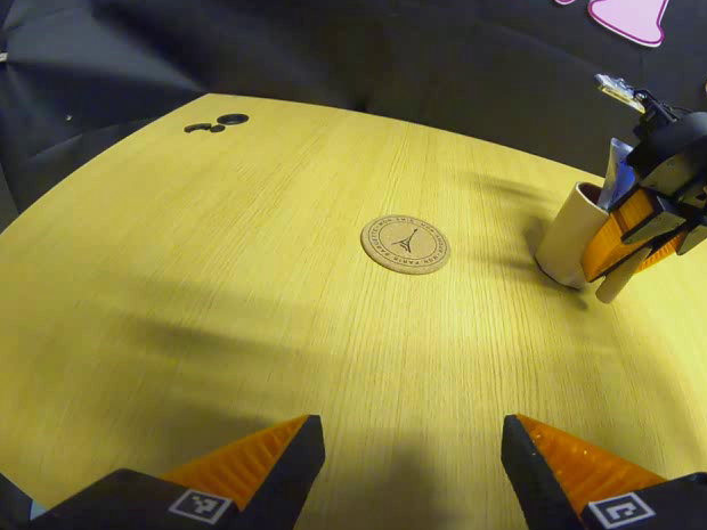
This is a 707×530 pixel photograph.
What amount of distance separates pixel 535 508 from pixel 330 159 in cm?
49.6

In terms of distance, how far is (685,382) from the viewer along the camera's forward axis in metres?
0.229

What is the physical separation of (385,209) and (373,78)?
33.7 centimetres

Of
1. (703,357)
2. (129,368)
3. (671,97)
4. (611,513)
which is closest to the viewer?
(611,513)

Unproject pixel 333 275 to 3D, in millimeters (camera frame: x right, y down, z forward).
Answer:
(-18, 10, 325)

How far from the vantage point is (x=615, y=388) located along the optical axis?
24.2 centimetres

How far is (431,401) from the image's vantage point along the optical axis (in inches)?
9.30

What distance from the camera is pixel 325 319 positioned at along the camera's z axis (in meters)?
0.285

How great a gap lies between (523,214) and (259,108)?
1.671ft

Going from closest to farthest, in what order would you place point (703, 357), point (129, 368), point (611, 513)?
point (611, 513) → point (129, 368) → point (703, 357)

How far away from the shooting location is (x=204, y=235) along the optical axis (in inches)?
13.43

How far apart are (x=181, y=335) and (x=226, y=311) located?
0.043 m

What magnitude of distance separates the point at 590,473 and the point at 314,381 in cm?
19.1

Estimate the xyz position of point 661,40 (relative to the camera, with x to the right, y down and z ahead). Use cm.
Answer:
(48.5, -43.8, 32.3)

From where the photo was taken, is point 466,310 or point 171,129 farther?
point 171,129

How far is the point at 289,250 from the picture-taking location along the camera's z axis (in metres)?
0.342

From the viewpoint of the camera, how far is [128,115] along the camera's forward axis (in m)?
0.567

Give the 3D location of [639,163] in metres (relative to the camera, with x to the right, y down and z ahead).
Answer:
(0.206, -0.087, 0.198)

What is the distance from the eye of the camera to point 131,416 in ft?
0.639

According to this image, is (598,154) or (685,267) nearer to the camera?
(685,267)

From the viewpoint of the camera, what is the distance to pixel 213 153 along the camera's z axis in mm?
469

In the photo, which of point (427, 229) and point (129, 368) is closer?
point (129, 368)

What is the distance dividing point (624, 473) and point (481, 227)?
372 millimetres
